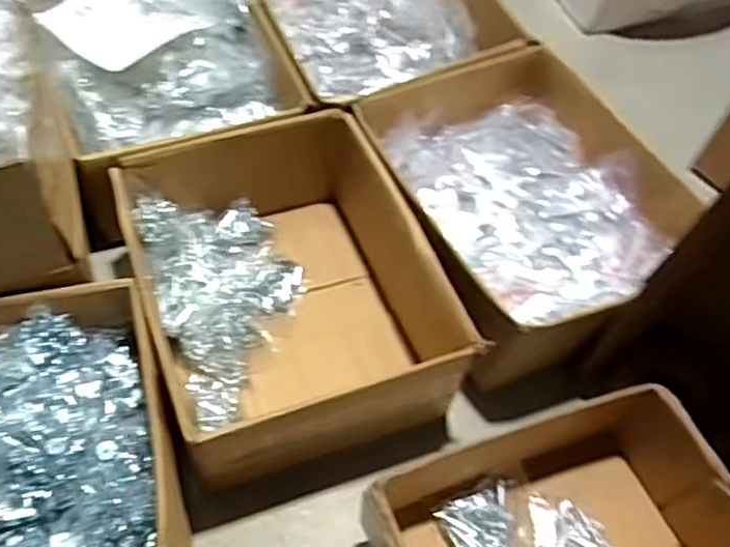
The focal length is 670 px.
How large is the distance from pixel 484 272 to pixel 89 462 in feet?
1.390

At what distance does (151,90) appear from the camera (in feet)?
2.533

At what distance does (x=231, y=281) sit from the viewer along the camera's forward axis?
0.700 meters

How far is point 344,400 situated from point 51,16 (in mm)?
565

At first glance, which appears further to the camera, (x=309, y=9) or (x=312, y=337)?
(x=309, y=9)

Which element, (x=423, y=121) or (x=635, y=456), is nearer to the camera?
(x=635, y=456)

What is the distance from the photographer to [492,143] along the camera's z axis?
815 mm

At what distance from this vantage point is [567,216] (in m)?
0.749

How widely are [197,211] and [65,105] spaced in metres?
0.185

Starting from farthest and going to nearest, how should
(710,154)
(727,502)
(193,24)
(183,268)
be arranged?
(710,154), (193,24), (183,268), (727,502)

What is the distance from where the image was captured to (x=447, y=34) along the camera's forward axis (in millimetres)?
953

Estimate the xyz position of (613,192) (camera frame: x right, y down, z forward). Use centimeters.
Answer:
(26.0, -8.3, 76.7)

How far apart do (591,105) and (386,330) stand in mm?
337

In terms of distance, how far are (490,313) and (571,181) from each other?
0.829ft

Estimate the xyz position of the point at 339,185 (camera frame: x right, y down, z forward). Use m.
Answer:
(-0.031, -0.098, 0.776)

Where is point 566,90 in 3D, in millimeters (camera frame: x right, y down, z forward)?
(222, -203, 815)

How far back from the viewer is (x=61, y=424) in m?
0.494

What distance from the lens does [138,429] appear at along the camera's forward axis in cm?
54.5

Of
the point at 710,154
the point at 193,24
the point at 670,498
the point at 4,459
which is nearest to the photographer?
the point at 4,459

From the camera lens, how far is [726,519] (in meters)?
0.520

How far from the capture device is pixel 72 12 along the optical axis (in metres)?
0.762

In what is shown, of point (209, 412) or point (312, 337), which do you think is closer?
point (209, 412)

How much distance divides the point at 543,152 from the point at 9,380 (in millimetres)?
609
